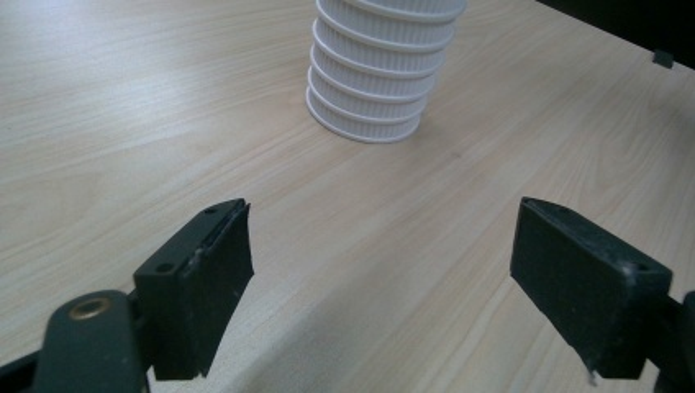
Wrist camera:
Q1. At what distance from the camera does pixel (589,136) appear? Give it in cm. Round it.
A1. 27cm

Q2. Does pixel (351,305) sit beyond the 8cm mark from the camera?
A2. yep

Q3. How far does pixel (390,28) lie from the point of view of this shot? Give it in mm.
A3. 168mm

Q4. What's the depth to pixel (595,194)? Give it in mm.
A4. 226mm

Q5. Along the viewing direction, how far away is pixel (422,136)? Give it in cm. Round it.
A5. 23cm

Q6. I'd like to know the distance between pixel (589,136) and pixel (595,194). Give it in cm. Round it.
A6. 7cm

